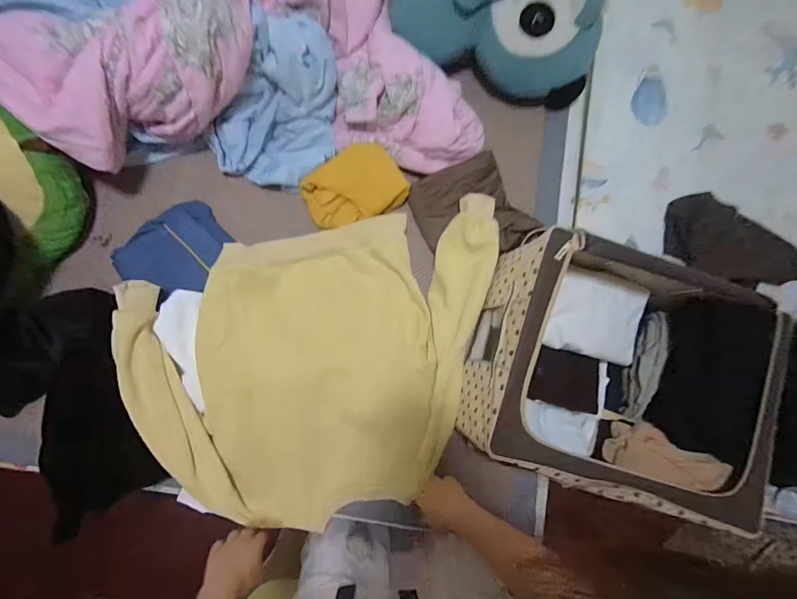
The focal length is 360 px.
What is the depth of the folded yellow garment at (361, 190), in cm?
82.9
